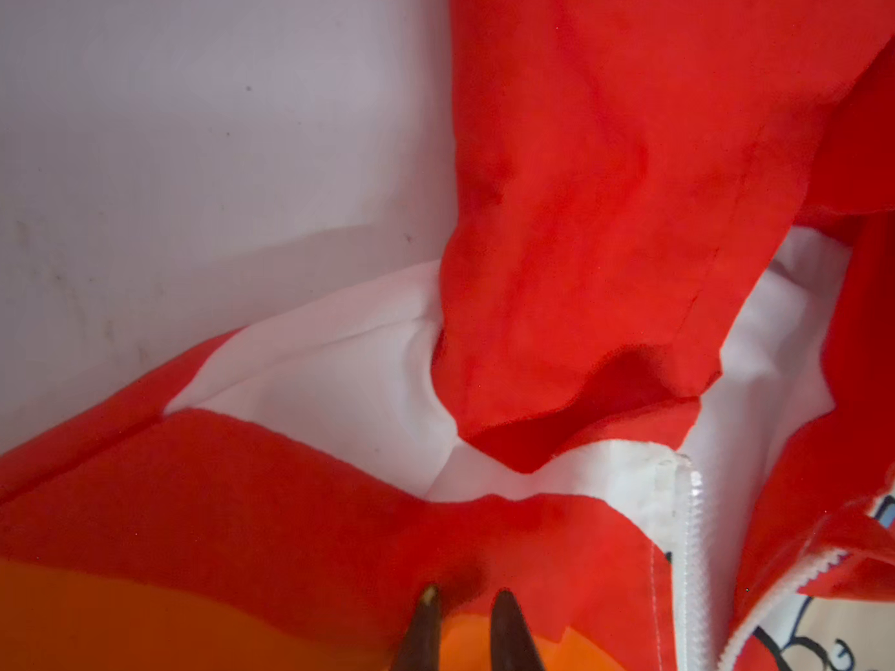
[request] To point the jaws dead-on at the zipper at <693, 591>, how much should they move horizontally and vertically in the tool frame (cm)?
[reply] Right by 7.8 cm and down by 4.0 cm
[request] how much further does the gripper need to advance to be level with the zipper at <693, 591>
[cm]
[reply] 3.6 cm
